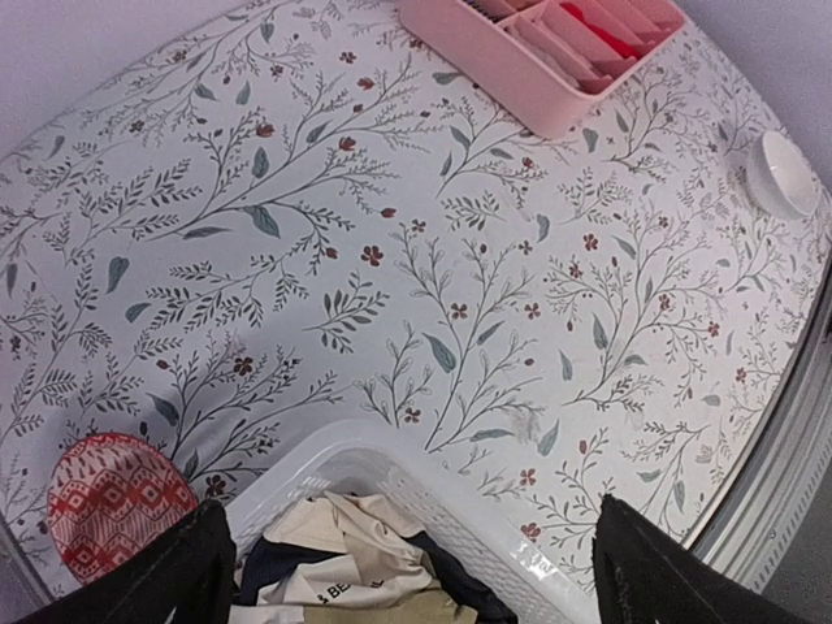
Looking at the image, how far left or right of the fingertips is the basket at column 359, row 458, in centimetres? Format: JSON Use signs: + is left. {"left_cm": 2.8}
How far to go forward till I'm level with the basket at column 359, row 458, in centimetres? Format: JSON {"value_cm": 10.3}
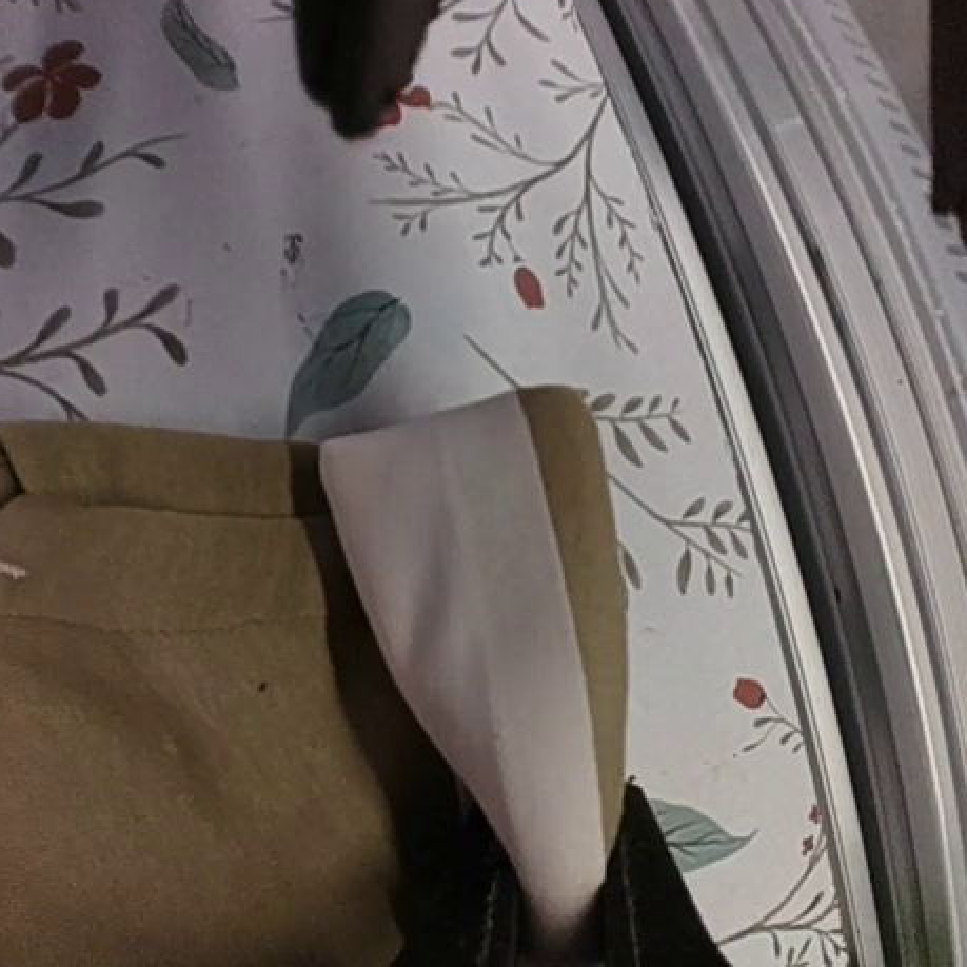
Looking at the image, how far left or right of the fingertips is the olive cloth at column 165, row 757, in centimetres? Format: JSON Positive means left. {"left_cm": 4.9}
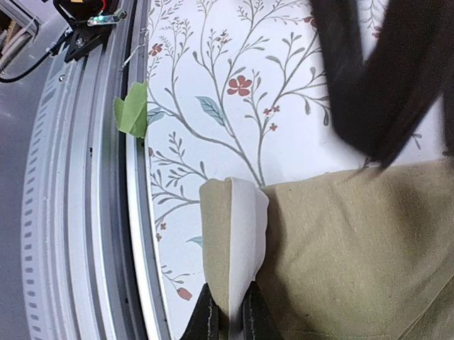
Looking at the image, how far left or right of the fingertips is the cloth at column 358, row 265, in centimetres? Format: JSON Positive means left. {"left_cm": -5.1}
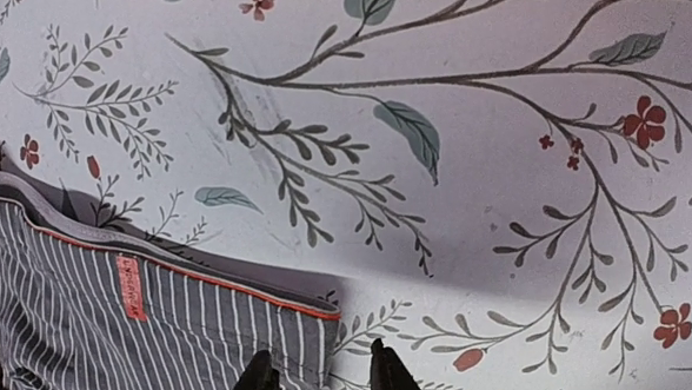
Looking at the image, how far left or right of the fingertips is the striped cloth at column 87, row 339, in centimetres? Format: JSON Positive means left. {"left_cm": 11.6}
